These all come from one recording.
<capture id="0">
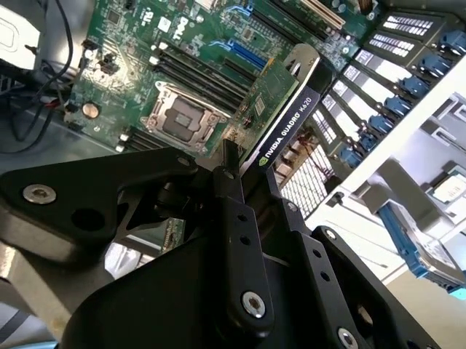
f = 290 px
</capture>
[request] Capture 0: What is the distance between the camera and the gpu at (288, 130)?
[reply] 0.127 m
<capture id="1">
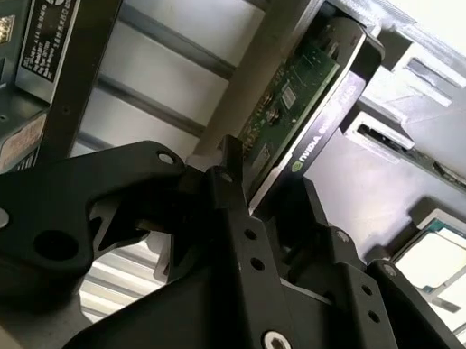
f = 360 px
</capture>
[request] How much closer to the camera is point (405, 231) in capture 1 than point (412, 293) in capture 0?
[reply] 1.813 m
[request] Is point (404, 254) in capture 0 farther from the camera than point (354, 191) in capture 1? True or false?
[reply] True
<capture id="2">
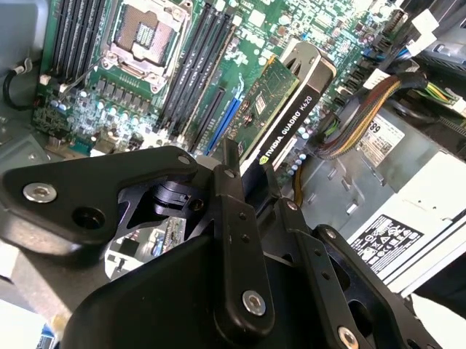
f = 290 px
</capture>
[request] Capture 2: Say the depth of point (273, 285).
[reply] 0.080 m
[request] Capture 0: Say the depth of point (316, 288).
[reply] 0.074 m
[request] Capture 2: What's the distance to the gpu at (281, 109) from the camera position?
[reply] 0.126 m
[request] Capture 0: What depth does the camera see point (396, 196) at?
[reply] 0.401 m
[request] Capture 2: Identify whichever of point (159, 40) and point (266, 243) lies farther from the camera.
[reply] Point (159, 40)
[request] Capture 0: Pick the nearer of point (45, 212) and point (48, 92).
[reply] Point (45, 212)
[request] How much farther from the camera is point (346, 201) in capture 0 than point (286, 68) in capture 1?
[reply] 0.332 m
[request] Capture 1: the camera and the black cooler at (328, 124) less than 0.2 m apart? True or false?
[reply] True
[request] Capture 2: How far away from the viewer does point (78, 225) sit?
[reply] 0.064 m
